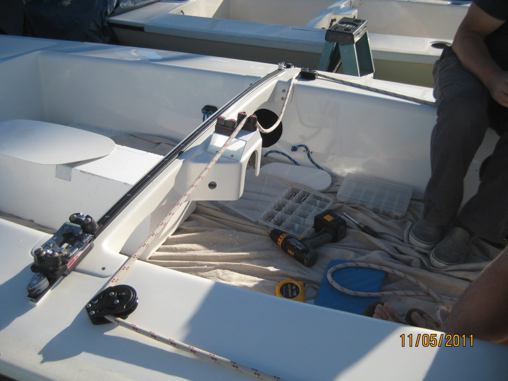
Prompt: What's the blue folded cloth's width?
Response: 0.24 meters

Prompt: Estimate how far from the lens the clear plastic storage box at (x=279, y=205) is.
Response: 2.05 meters

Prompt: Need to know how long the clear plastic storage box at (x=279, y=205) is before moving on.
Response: 0.42 meters

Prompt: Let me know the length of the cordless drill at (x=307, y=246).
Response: 0.24 meters

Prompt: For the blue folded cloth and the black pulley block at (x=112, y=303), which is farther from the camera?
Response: the blue folded cloth

